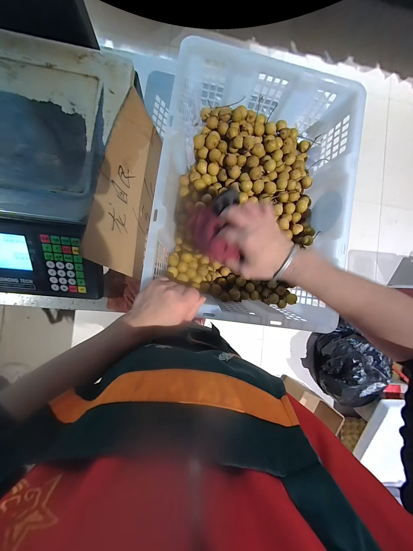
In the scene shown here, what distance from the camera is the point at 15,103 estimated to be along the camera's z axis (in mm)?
321

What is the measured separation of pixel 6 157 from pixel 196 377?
43.0 cm

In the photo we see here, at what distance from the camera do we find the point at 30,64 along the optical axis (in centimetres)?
32.5

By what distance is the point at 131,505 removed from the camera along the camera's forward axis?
128 millimetres

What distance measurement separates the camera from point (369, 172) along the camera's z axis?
4.408 ft

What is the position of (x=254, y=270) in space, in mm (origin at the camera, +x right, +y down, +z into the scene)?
(72, -8, 312)

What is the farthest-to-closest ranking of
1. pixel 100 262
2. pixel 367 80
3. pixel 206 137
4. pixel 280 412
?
1. pixel 367 80
2. pixel 206 137
3. pixel 100 262
4. pixel 280 412

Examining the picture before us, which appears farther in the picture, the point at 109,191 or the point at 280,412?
the point at 109,191

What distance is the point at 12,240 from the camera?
37.2cm

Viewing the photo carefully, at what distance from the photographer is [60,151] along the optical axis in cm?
32.9

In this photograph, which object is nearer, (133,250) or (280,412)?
(280,412)

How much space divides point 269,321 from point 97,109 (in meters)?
0.450

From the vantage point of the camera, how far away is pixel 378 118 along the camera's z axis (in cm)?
128.2

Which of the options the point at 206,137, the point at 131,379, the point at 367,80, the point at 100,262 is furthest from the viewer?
the point at 367,80

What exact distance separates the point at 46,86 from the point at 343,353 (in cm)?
150.4

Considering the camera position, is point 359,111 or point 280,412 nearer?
point 280,412

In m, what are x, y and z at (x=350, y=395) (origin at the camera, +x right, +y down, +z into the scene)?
(0.801, 0.666, 1.156)

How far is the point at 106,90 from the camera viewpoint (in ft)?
1.107

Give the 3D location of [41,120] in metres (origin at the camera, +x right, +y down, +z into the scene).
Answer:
(-0.258, -0.242, 0.326)

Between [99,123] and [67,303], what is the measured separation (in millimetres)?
365

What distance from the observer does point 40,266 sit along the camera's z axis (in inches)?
15.47

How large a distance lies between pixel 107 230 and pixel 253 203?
0.740 feet

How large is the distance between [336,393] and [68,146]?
1.602 meters
